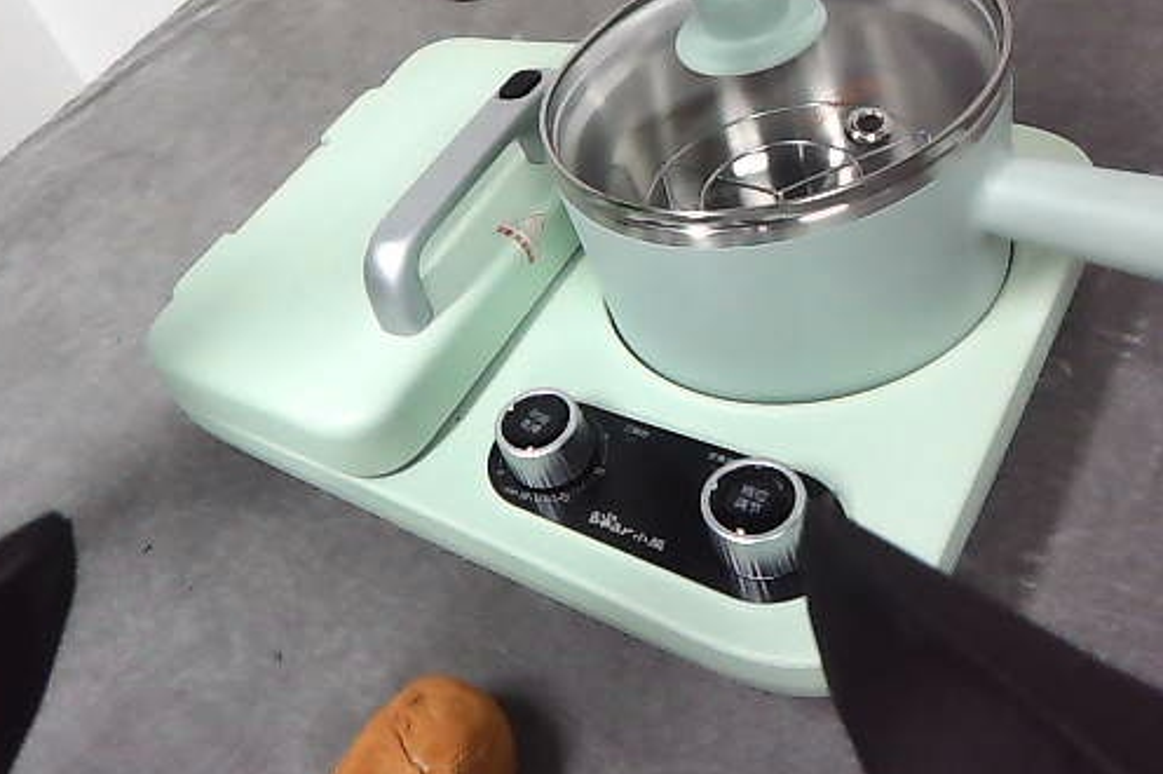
Q: Which one is deeper in the image, the knob near (545, 435) or the chrome handle near (507, 118)?
(A) the knob (B) the chrome handle
A: B
Q: Give me the width of the knob near (545, 435), please.
(A) 3.2 cm (B) 1.7 cm
A: A
Q: How much distance lies between the knob near (545, 435) and the chrome handle near (507, 118), point to point?
(A) 14.0 cm (B) 7.0 cm
A: A
